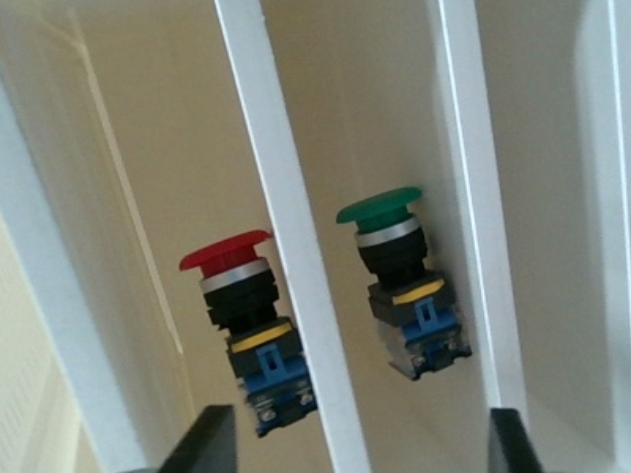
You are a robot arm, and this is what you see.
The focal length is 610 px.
Query: Getting the red-capped button near (229, 253) to the green-capped button near (380, 210) means moving it which way on screen, right or left?
1: right
2: left
Result: 1
Query: Would a 0.06 m forward shift leave the gripper's fingertips short of the green-capped button near (380, 210)?
1: Yes
2: No
Result: 1
